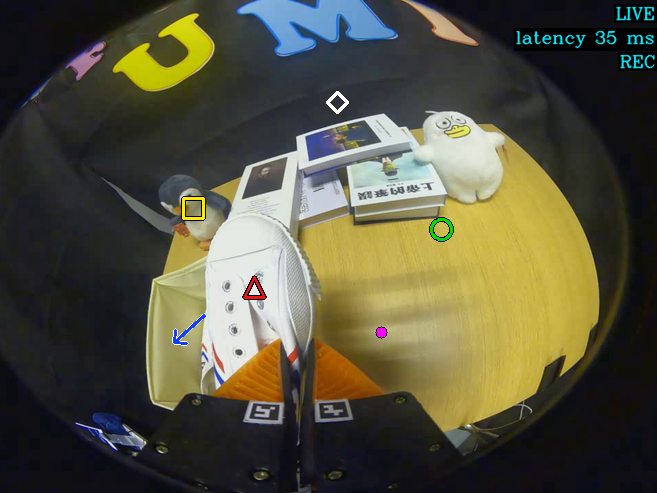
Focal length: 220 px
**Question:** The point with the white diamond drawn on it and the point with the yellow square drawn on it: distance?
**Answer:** Around 54.6 centimeters.

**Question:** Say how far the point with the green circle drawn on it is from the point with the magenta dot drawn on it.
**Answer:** Around 23.4 centimeters.

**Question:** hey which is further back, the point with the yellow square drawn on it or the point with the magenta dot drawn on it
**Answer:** The point with the yellow square drawn on it.

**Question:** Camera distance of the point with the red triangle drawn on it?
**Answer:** Around 13.4 centimeters.

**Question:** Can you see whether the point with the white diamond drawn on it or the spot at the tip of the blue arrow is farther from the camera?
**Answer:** The point with the white diamond drawn on it.

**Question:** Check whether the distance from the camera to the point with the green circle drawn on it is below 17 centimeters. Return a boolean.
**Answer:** False

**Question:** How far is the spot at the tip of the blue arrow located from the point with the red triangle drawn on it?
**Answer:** Around 32.1 centimeters.

